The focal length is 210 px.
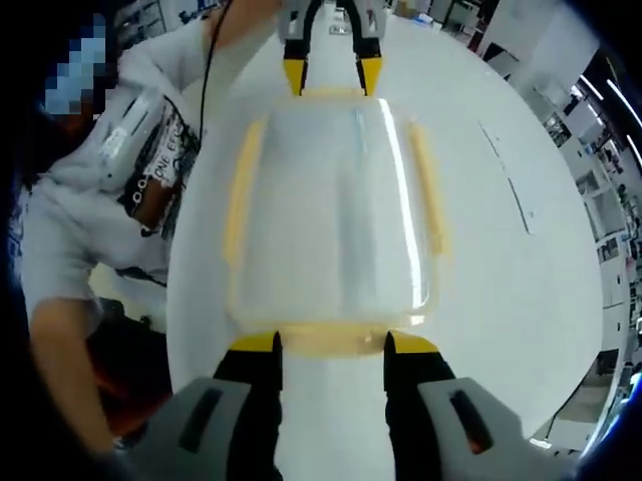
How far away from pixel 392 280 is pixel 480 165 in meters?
0.29

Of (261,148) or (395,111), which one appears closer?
(261,148)

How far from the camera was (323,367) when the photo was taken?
0.19 m

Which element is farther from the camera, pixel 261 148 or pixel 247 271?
pixel 261 148

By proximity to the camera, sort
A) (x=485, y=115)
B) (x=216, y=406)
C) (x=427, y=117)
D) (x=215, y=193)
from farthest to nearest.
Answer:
(x=485, y=115), (x=427, y=117), (x=215, y=193), (x=216, y=406)

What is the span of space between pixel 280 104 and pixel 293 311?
0.34 m

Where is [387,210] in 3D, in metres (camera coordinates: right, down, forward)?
(0.063, -0.037, 0.239)

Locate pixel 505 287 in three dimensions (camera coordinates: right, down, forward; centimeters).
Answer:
(25.4, 6.6, 23.3)

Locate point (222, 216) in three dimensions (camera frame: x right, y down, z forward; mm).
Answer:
(-139, -32, 238)

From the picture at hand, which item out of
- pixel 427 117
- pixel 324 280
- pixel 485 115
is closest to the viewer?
pixel 324 280

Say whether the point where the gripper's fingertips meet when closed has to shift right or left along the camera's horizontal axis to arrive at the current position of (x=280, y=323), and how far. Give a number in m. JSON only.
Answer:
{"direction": "left", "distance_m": 0.065}

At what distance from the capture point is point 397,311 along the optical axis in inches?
8.18

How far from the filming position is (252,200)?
0.24 meters

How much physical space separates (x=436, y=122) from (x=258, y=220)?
36.9 centimetres

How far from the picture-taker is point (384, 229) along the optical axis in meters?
0.23

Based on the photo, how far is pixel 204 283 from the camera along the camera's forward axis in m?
0.21

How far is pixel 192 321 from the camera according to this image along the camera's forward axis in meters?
0.20

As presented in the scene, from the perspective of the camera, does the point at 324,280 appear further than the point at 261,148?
No

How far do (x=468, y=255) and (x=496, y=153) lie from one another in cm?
27.8

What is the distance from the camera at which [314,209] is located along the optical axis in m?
0.24

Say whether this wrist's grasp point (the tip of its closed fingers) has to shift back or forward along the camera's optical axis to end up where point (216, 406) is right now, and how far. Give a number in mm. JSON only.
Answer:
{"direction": "back", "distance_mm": 85}

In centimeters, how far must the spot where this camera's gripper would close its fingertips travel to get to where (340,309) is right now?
7.5

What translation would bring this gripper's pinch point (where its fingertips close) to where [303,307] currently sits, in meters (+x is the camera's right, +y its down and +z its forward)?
(-0.041, 0.009, 0.075)

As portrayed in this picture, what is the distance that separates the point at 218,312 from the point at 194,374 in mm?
92

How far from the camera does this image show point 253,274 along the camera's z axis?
0.21 metres

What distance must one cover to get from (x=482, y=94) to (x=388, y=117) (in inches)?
19.19

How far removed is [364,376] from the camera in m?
0.19
